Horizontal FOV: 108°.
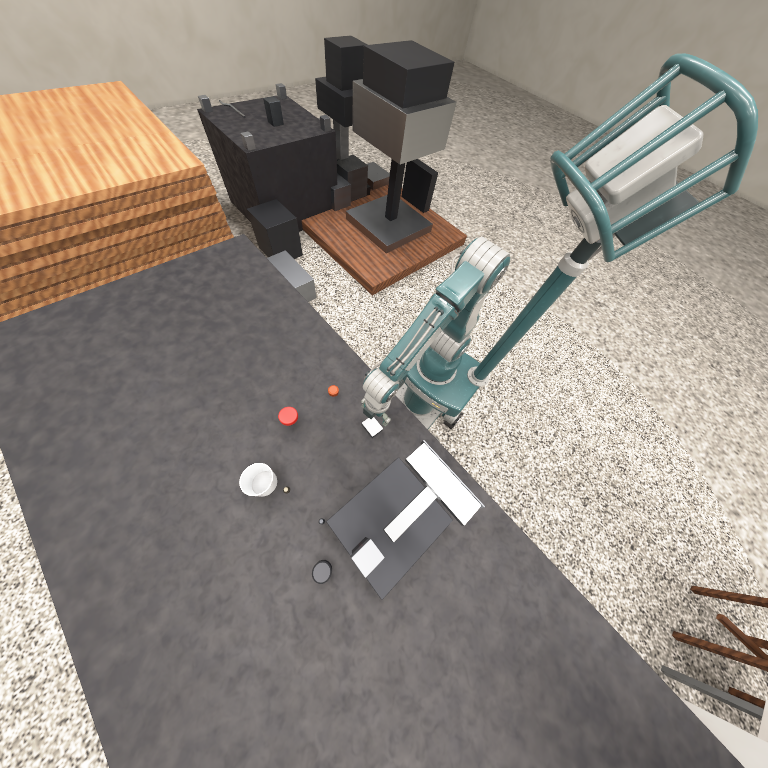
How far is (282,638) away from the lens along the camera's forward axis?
68.7 centimetres

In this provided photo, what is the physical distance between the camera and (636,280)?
2915 millimetres

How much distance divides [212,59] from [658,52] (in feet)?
20.344

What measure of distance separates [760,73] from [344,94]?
5.590 metres

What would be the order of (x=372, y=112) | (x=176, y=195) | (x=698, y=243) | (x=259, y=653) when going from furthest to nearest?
(x=698, y=243) > (x=372, y=112) > (x=176, y=195) > (x=259, y=653)

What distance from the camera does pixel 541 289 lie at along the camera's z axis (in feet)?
2.350

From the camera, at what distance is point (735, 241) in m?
3.516

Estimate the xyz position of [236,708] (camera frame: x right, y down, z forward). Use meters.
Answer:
(-0.334, 0.734, 0.625)

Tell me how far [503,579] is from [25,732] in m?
1.991

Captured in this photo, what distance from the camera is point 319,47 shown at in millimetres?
4098

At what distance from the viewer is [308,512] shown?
82.2 cm

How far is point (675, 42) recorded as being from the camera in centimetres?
385.3

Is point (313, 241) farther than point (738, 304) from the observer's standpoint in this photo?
No

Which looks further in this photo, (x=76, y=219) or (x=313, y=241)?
(x=313, y=241)

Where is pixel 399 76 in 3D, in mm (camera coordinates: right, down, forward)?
(93, -1841, 1653)

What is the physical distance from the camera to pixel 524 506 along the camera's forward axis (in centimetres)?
172.4

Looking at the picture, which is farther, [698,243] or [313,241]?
[698,243]

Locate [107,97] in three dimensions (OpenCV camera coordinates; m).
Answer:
(-1.758, -1.821, 1.755)

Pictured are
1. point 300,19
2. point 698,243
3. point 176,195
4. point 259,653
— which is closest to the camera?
point 259,653

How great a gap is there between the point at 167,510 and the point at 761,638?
300.7cm

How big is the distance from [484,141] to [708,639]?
5585 mm

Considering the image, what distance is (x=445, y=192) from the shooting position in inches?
129.98

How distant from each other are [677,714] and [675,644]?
1.254 m
